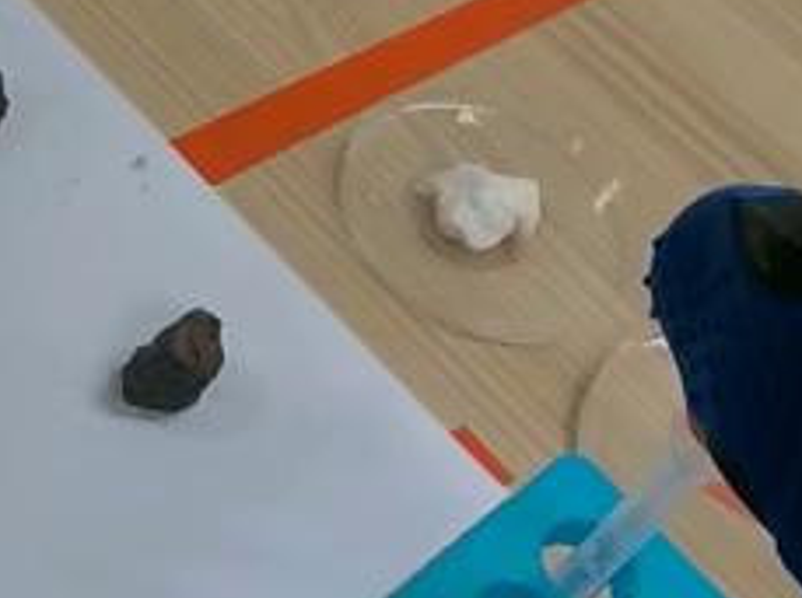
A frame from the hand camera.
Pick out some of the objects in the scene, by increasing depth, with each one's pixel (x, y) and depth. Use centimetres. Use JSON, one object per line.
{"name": "dark brown rock", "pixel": [180, 365], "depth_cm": 32.5}
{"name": "white cotton ball", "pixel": [478, 208], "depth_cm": 39.1}
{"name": "clear petri dish", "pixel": [572, 281], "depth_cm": 39.8}

